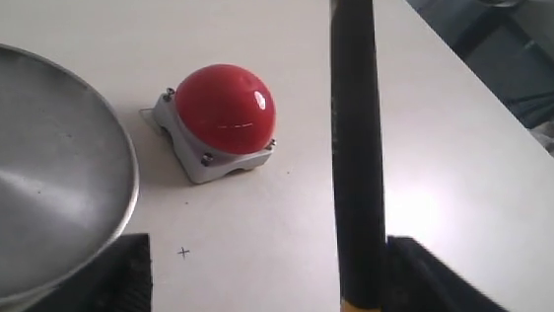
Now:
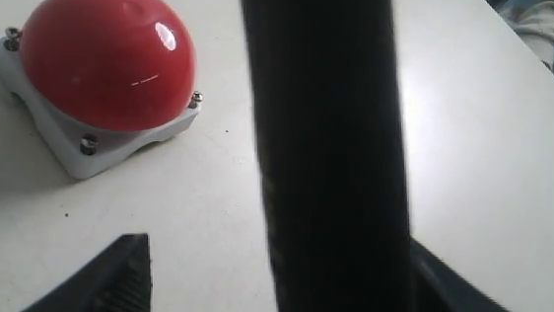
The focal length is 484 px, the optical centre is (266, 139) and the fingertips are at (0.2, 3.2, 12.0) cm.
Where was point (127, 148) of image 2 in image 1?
[227, 167]
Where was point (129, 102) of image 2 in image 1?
[233, 136]
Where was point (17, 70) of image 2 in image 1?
[169, 111]
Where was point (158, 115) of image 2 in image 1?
[249, 147]
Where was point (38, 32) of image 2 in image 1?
[187, 88]
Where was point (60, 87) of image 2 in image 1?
[196, 121]
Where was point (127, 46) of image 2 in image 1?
[238, 102]
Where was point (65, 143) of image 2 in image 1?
[192, 157]
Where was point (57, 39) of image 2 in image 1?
[199, 93]
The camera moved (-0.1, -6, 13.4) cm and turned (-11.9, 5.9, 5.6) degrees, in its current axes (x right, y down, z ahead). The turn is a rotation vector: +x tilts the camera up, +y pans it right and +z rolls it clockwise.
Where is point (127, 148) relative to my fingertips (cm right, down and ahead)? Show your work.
Same point in image 1: (227, 167)
Lens distortion: small
Without the rotation = (227, 167) rotated by (11.9, -5.9, -5.6) degrees = (174, 72)
Parallax in y = 72 − 148 = -76 px
Pixels from centre = 72 − 139 = -67 px
Depth = (focal length × move down − pixels from centre × move ahead) ÷ parallax = (484 × (-6) − (-67) × 13.4) ÷ (-76) = (-2904 − (-897.8)) ÷ (-76) = -2006.2 ÷ (-76) = 26.4 cm
Right of the camera = (x − centre x) × depth ÷ focal length = (127 − 266) × 26.4 ÷ 484 = -7.6 cm
Down from the camera = (y − centre y) × depth ÷ focal length = (148 − 139) × 26.4 ÷ 484 = 0.5 cm
Offset = (right, down, depth) − fingertips = (-7.6, 0.5, 26.4) − (0.2, 3.2, 12.0) = (-7.8, -2.7, 14.4) cm
Between the fingers? no
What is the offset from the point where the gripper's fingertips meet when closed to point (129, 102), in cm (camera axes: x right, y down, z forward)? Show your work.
Same point in image 1: (233, 136)
Lens distortion: small
Without the rotation = (233, 136) rotated by (11.9, -5.9, -5.6) degrees = (176, 39)
Parallax in y = 39 − 102 = -63 px
Pixels from centre = 39 − 139 = -100 px
Depth = (focal length × move down − pixels from centre × move ahead) ÷ parallax = (484 × (-6) − (-100) × 13.4) ÷ (-63) = (-2904 − (-1340)) ÷ (-63) = -1564 ÷ (-63) = 24.8 cm
Right of the camera = (x − centre x) × depth ÷ focal length = (129 − 266) × 24.8 ÷ 484 = -7.0 cm
Down from the camera = (y − centre y) × depth ÷ focal length = (102 − 139) × 24.8 ÷ 484 = -1.9 cm
Offset = (right, down, depth) − fingertips = (-7.0, -1.9, 24.8) − (0.2, 3.2, 12.0) = (-7.2, -5.1, 12.8) cm
Between the fingers? no
